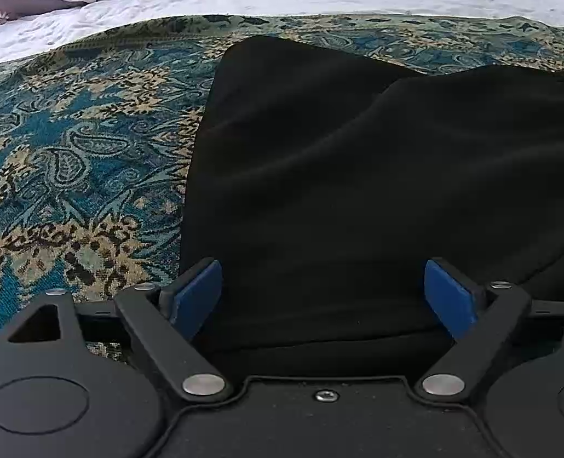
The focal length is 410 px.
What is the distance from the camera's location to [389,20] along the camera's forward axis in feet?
1.658

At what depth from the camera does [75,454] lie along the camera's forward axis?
1.88 inches

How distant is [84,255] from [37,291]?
32 millimetres

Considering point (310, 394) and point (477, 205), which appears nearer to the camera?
point (310, 394)

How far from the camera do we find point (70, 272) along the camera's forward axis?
182 mm

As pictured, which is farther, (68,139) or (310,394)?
(68,139)

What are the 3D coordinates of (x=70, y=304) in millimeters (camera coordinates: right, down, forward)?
(-52, 20, 90)

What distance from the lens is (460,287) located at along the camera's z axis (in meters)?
0.106

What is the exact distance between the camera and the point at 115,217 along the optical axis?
211mm

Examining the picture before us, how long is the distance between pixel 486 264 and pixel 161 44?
0.441 m

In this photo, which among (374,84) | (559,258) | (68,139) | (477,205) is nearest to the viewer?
(559,258)

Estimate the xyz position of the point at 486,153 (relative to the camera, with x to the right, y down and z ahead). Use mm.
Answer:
(111, -39, 201)

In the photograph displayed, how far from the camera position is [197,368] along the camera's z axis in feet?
0.232

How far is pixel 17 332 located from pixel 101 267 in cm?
11.1

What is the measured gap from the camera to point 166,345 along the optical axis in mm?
77

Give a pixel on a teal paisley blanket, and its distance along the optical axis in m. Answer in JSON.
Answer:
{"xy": [27, 173], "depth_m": 0.248}

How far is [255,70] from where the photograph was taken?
0.261 metres
